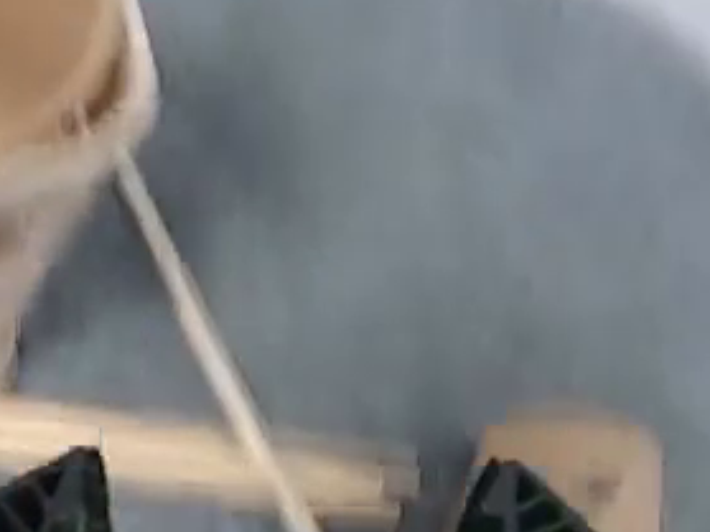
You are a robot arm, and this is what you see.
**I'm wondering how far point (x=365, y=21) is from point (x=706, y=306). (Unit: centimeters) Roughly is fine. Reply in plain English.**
The real-world distance between point (x=706, y=306) and point (x=365, y=21) is approximately 16cm.

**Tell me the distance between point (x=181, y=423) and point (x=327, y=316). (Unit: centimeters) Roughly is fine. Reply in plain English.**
In the real scene, point (x=181, y=423) and point (x=327, y=316) are separated by 6cm, point to point.

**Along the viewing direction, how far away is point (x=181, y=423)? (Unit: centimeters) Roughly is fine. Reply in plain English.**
The depth of point (x=181, y=423) is 34cm.

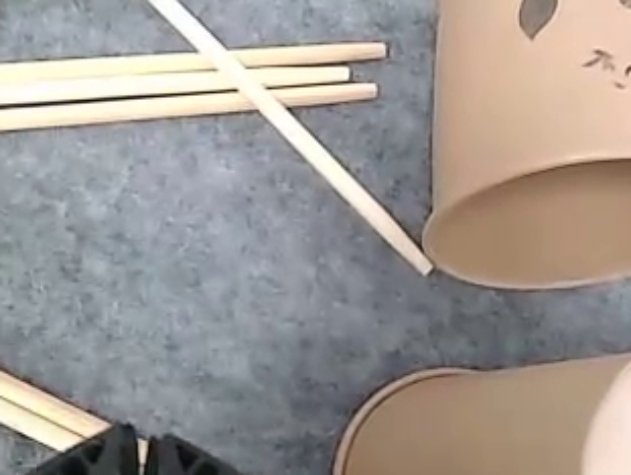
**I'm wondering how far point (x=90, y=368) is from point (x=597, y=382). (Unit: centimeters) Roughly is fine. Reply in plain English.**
The real-world distance between point (x=597, y=382) and point (x=90, y=368) is approximately 12cm.

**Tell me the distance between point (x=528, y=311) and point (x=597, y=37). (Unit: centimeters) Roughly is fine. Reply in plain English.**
In the real scene, point (x=528, y=311) and point (x=597, y=37) are separated by 8cm, point to point.

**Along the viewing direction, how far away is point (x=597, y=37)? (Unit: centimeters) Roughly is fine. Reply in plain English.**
The depth of point (x=597, y=37) is 23cm.

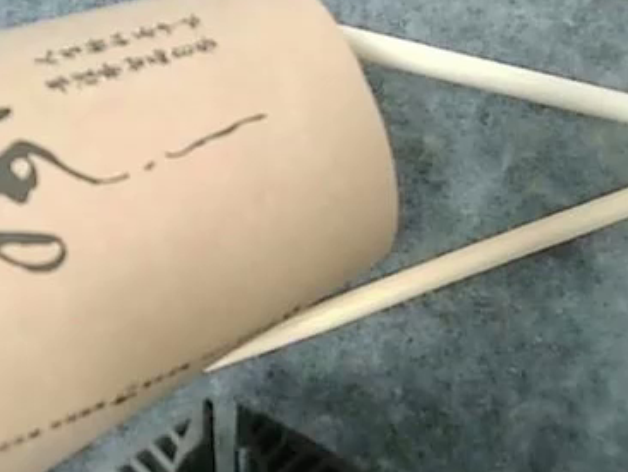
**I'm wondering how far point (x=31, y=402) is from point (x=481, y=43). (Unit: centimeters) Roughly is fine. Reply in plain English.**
The real-world distance between point (x=481, y=43) and point (x=31, y=402) is approximately 12cm.

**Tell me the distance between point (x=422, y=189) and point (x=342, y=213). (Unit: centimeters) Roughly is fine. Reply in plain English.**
In the real scene, point (x=422, y=189) and point (x=342, y=213) are separated by 4cm, point to point.

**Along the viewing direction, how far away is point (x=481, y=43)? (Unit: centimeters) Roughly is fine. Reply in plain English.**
The depth of point (x=481, y=43) is 17cm.

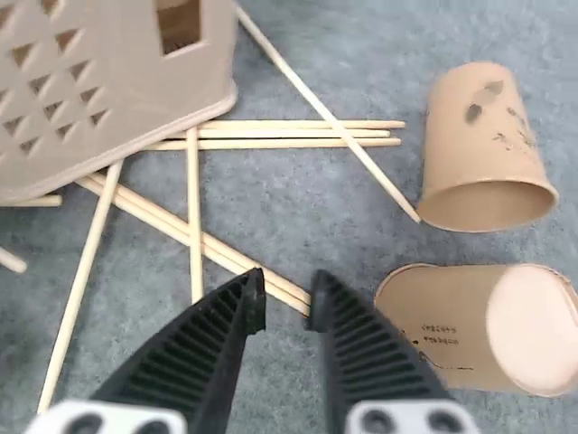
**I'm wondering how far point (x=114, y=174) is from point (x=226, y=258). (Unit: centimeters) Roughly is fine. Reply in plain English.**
The real-world distance between point (x=226, y=258) and point (x=114, y=174) is approximately 8cm.

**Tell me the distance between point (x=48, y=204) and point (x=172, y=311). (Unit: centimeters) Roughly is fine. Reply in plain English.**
In the real scene, point (x=48, y=204) and point (x=172, y=311) are separated by 9cm, point to point.

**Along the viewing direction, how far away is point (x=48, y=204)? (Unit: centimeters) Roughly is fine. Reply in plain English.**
The depth of point (x=48, y=204) is 22cm.

